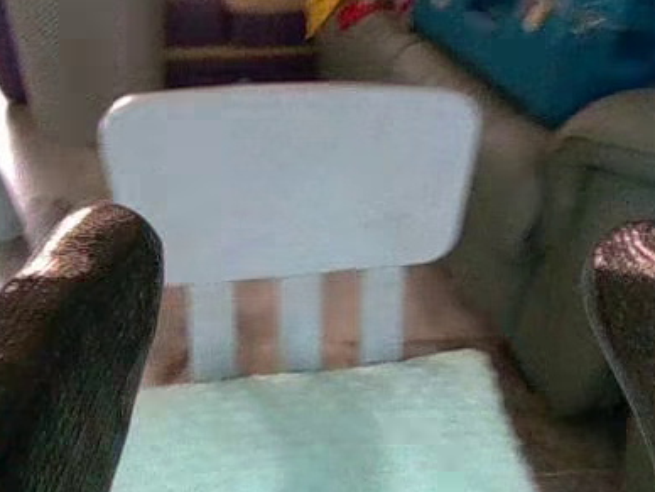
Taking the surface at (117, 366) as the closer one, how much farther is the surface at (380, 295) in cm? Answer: Around 58.6 cm, I think.
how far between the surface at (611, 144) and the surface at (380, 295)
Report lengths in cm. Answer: Looks like 34.5 cm.
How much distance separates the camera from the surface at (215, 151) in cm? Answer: 57.2 cm from the camera.
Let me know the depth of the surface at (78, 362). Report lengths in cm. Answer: Depth: 7.2 cm.
